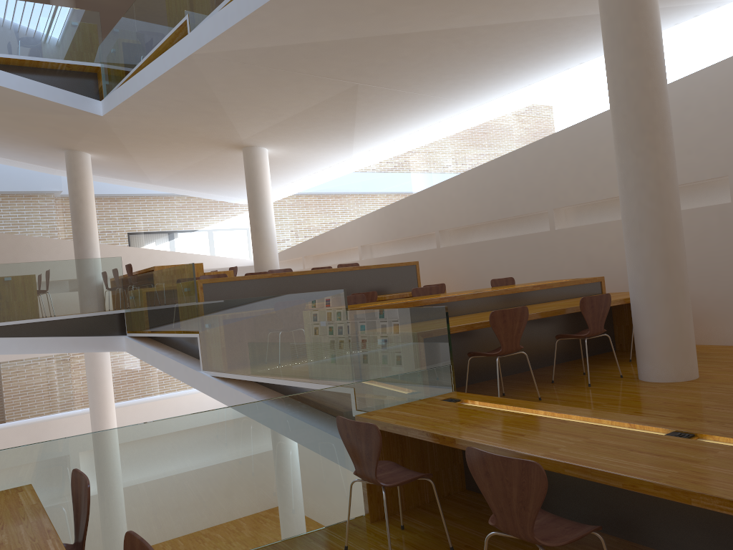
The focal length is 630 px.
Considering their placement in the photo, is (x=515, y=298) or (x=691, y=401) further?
(x=515, y=298)

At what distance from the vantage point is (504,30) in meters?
6.36

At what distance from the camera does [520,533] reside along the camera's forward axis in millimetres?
2257

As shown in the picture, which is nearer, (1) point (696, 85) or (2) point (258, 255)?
(1) point (696, 85)

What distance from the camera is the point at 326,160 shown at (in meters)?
11.6

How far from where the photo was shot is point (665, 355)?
4761mm

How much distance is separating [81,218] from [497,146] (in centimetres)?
743

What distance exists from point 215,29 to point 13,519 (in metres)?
5.03

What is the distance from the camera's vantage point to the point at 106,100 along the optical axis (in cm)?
899

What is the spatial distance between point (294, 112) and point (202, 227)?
6.64 m

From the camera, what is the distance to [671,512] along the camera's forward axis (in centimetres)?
283

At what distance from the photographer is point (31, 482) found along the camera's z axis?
2884 millimetres

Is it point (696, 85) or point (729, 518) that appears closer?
point (729, 518)

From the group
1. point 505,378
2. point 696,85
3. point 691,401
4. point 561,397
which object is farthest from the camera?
point 696,85

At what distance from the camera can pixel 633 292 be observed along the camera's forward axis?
4.92 metres

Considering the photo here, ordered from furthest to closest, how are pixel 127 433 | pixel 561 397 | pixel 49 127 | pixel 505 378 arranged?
1. pixel 49 127
2. pixel 505 378
3. pixel 561 397
4. pixel 127 433

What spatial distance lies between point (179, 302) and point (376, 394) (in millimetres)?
4414

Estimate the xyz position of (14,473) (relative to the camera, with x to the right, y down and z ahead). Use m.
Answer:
(-1.58, 0.89, 2.86)

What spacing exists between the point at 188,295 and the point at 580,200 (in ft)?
15.5

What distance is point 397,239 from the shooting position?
10790 mm

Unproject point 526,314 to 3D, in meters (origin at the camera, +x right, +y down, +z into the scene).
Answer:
(1.15, 0.29, 4.58)

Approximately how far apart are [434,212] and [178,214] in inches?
281

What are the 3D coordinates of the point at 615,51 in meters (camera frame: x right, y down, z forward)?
(1.91, -1.71, 4.87)
